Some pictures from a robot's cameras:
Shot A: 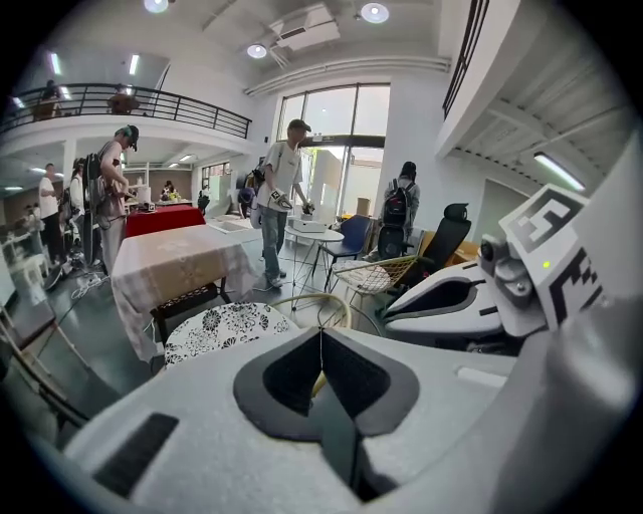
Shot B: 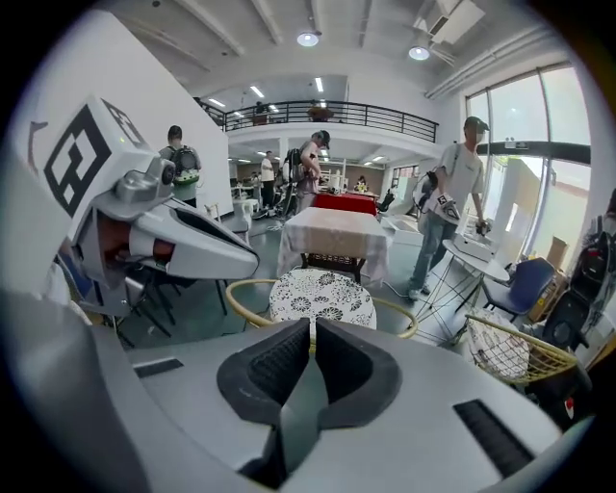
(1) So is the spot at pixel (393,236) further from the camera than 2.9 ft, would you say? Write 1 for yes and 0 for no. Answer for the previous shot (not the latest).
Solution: 1
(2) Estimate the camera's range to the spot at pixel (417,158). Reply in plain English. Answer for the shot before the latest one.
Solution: Depth: 8.9 ft.
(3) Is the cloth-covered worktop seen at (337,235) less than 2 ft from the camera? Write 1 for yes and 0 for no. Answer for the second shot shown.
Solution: 0
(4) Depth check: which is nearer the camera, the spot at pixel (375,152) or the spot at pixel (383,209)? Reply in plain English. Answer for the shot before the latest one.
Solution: The spot at pixel (383,209) is closer to the camera.
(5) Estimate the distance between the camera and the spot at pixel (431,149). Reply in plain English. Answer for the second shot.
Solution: 10.8 ft, roughly.
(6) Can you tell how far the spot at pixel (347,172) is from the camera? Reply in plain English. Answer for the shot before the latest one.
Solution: Somewhere near 12.3 ft.
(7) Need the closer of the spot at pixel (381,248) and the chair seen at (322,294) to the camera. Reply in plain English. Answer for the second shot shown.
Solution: The chair seen at (322,294) is nearer the lens.
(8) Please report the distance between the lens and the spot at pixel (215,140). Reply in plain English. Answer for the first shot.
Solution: Approximately 10.3 ft.
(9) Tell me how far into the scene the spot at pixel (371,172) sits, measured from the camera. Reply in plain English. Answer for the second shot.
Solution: It's 17.3 ft away.
